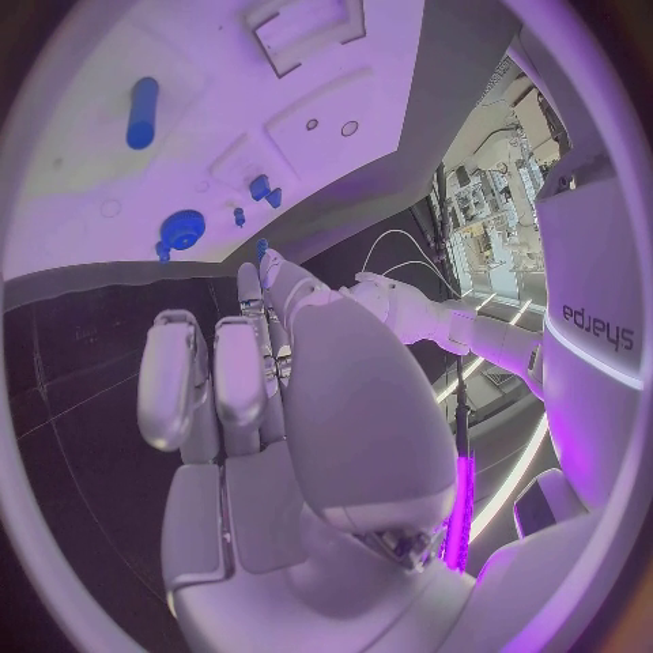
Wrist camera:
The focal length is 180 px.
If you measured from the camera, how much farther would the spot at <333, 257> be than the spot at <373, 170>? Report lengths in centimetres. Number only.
43.9
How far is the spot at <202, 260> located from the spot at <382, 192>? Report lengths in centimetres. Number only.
43.5
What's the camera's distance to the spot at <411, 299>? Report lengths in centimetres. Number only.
34.1
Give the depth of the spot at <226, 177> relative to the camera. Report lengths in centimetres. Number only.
16.5
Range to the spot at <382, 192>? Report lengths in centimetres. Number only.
39.8
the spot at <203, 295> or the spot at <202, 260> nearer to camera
spot at <202, 260>
